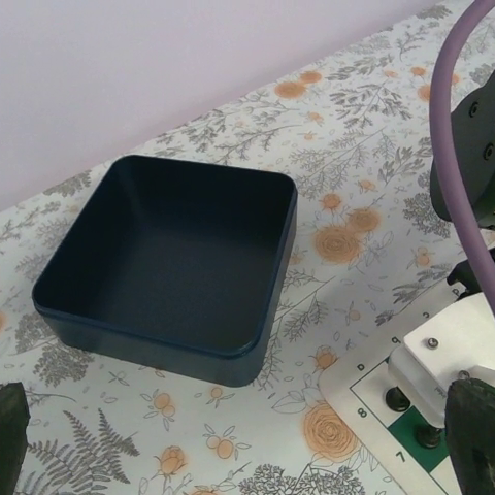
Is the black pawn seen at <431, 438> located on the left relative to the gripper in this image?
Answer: No.
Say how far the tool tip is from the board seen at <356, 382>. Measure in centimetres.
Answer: 27.0cm.
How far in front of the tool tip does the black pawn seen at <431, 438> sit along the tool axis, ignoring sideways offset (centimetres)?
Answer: 15.0cm.
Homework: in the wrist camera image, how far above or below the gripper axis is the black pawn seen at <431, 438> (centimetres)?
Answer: 17.7cm down.
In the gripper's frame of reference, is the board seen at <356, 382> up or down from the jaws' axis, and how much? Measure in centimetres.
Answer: 16.5cm down.
